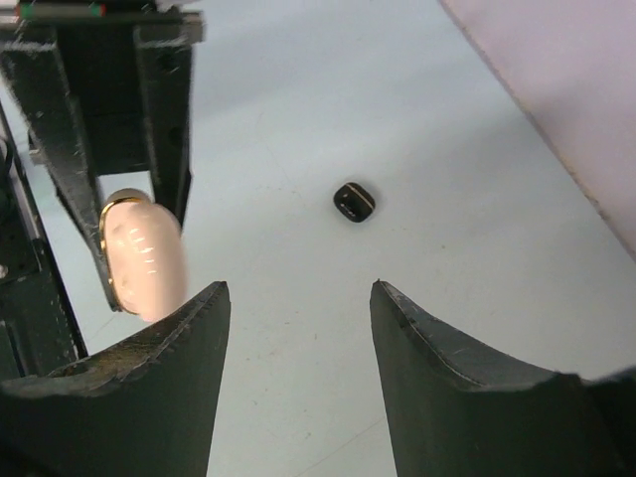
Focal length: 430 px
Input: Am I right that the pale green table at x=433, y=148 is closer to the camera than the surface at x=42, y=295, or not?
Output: no
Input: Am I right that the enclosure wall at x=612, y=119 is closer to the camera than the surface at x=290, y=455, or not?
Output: no
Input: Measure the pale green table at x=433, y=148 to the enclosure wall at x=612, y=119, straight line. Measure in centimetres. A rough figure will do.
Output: About 24 centimetres, straight-line.
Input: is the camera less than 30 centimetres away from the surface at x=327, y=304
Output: no
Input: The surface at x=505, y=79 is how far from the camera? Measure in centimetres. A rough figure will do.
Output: It's roughly 71 centimetres from the lens.
